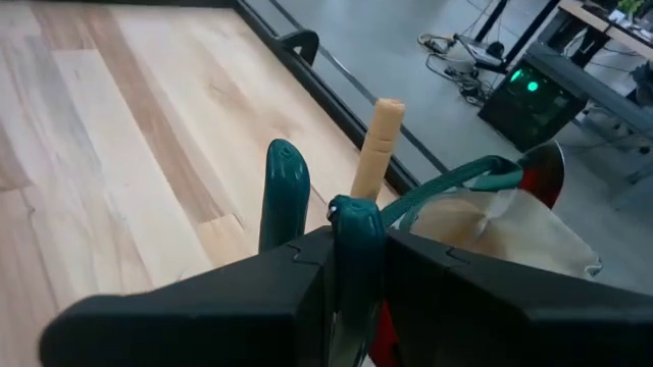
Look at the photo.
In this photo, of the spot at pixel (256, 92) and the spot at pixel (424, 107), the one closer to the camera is the spot at pixel (256, 92).
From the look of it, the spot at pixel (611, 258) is 1.96 m from the camera.
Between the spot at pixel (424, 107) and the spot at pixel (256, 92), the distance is 2.15 m.
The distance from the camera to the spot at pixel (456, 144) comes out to 2.21 m.
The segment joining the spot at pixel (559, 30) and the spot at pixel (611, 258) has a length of 1.64 m.
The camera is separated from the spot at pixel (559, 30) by 2.43 m.
